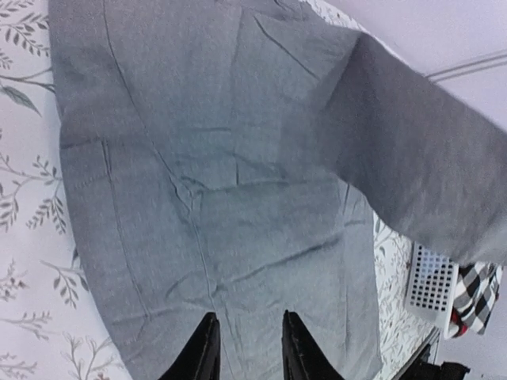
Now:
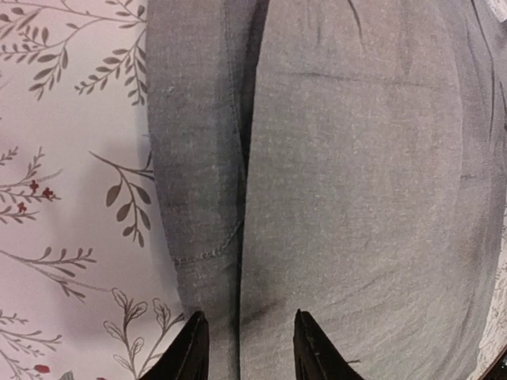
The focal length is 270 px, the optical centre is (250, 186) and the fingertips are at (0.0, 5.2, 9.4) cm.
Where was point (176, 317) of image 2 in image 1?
[99, 345]
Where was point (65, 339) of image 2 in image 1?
[39, 365]
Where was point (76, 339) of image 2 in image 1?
[45, 364]
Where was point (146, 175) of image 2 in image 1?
[72, 271]
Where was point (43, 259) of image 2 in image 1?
[23, 320]
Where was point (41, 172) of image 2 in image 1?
[15, 273]
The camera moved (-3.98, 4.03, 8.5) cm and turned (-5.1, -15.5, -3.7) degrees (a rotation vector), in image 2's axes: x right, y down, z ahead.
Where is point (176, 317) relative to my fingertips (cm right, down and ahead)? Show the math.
Match in image 1: (99, 345)
Lens distortion: too large to triangulate
Depth by eye ≈ 10.0 cm
Right of the camera ≈ -3.1 cm
Down from the camera ≈ 5.4 cm
Offset = (right, down, depth) − fingertips = (-3.1, 5.4, 10.0) − (0.0, 5.2, 9.4) = (-3.1, 0.2, 0.6) cm
If I closed now, would that point be between the fingertips? maybe
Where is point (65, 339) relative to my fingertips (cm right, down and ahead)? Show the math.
Match in image 1: (39, 365)
Lens distortion: too large to triangulate
Depth by eye ≈ 8.4 cm
Right of the camera ≈ -7.9 cm
Down from the camera ≈ 6.5 cm
Offset = (right, down, depth) − fingertips = (-7.9, 6.5, 8.4) − (0.0, 5.2, 9.4) = (-7.9, 1.3, -1.0) cm
If I closed now, would that point be between the fingertips? no
